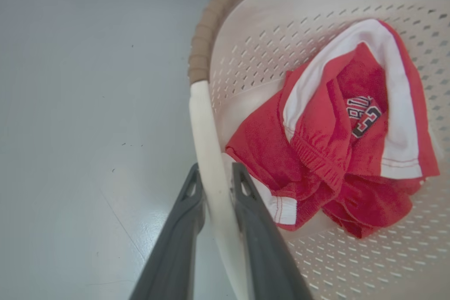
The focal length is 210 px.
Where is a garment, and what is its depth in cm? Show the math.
Pixel: (328, 143)
Edge pixels: (295, 69), (400, 219)
Span in pixels = sqrt((400 - 295)^2 + (219 - 69)^2) = 183 px
Physical span: about 17.0 cm
Depth = focal length * physical span / span in pixels = 210 * 17.0 / 183 = 19.5 cm
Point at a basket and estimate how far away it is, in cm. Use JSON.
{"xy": [380, 265], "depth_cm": 17.9}
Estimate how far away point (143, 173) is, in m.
0.249
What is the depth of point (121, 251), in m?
0.238
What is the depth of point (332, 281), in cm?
17.4
